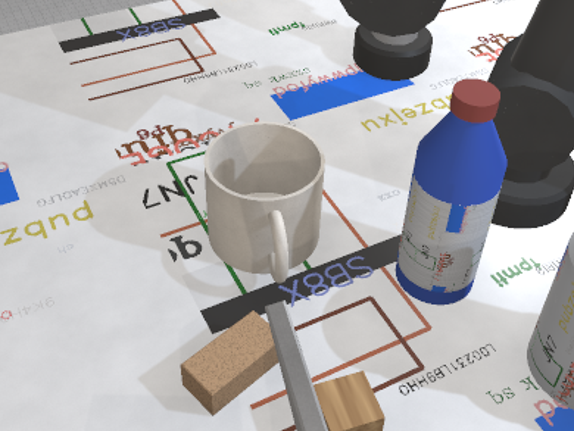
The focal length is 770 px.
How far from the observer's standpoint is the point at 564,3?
0.513 metres

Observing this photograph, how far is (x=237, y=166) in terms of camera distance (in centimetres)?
62.4

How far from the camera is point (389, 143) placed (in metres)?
0.710

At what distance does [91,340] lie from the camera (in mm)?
549

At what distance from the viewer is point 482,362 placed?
543mm

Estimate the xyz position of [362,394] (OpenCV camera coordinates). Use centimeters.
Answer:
(4.7, 11.1, 48.3)

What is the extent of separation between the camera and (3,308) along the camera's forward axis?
0.567 m

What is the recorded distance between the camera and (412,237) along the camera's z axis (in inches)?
21.55

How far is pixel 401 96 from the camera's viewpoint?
2.504 feet

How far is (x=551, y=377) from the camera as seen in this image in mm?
508
